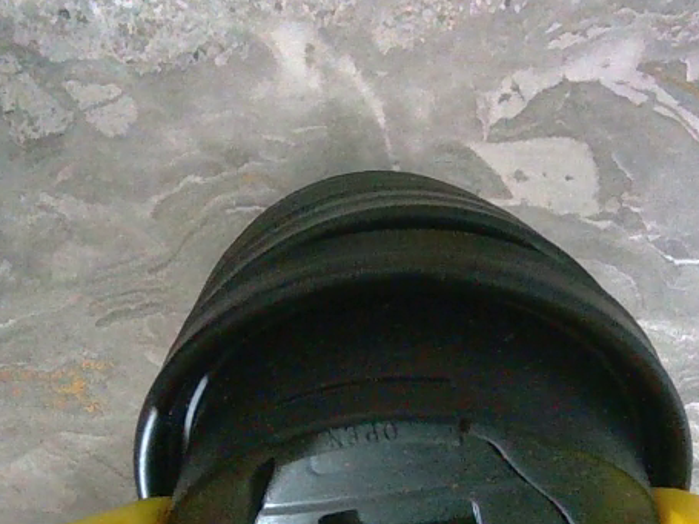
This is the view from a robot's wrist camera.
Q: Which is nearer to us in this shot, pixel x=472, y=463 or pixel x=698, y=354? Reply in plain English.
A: Pixel x=472, y=463 sits closer.
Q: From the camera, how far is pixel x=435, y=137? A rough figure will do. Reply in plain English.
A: About 153 mm from the camera.
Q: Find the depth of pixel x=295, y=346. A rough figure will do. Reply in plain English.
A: Maybe 79 mm.
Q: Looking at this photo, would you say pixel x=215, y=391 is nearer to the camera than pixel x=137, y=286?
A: Yes
